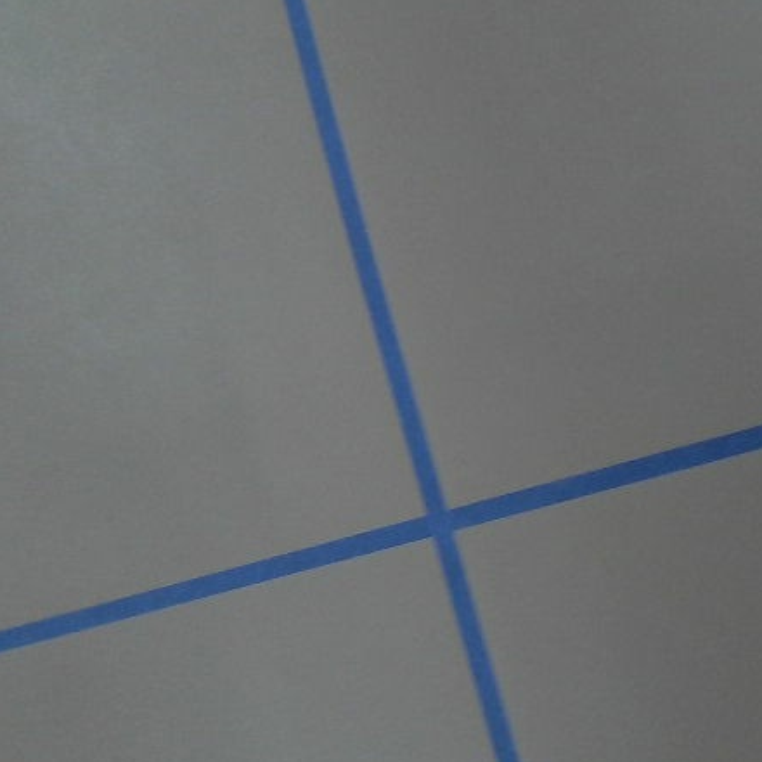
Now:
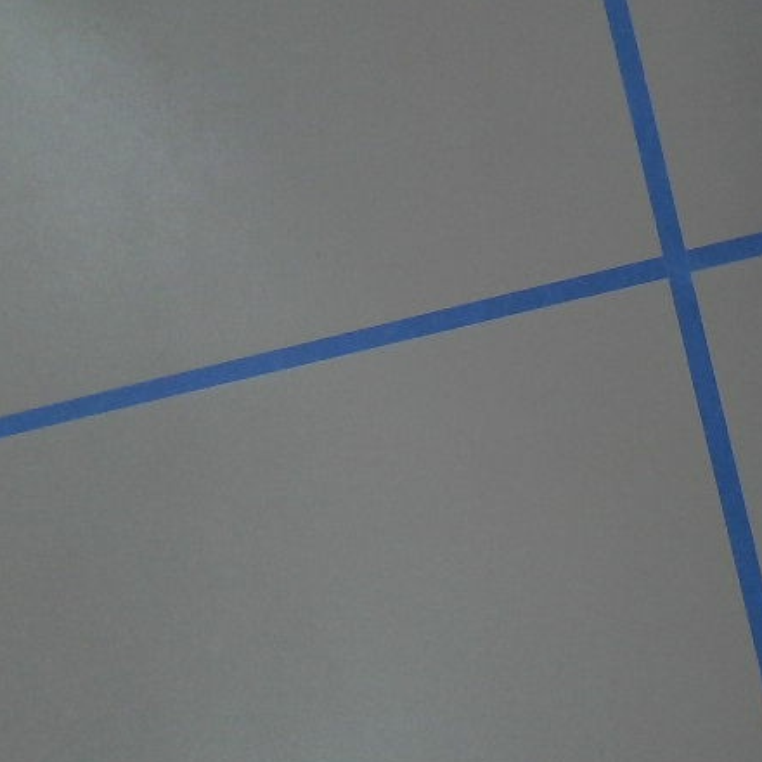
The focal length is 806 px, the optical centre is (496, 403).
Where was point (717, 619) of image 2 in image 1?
out of view
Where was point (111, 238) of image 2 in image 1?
out of view
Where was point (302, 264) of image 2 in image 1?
[142, 515]
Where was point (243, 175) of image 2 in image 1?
[88, 433]
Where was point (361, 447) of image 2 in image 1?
[199, 690]
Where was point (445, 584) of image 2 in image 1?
out of view
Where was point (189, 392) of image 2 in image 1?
[43, 639]
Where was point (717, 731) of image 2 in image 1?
out of view
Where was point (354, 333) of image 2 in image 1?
[190, 580]
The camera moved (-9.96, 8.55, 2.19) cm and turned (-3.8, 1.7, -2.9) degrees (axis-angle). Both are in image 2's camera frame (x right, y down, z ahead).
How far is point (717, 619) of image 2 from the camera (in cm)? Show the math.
Match in image 1: out of view, so can't triangulate
Estimated depth ≈ 35.5 cm
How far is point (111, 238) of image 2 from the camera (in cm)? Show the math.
Match in image 1: out of view, so can't triangulate
Estimated depth ≈ 39.1 cm
